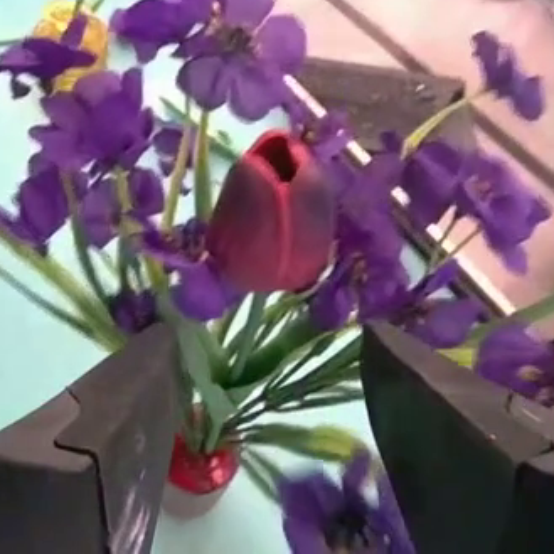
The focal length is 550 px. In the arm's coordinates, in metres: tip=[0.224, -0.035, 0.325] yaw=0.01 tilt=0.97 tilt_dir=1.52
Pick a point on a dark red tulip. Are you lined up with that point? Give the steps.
Dark red tulip: pixel (268, 209)
Spot straight below the gripper: (196, 549)
Offset right in the image ≈ 0.001 m
Offset up in the image ≈ 0.037 m
Image right, in the arm's axes = (cos(yaw), sin(yaw)) = (cos(0.01), sin(0.01)) = (1.000, 0.010)
Image up, in the arm's axes = (-sin(yaw), cos(yaw)) = (-0.010, 1.000)
Move = offset right * image right + offset up * image up = 0.001 * (1.000, 0.010) + 0.037 * (-0.010, 1.000) = (0.001, 0.037) m
Goal = tip + move = (0.224, -0.035) + (0.001, 0.037) = (0.225, 0.002) m
Distance to move = sqrt(0.001^2 + 0.037^2) = 0.037 m
Lined up (within 0.02 m)? 0.037 >= 0.02, so no
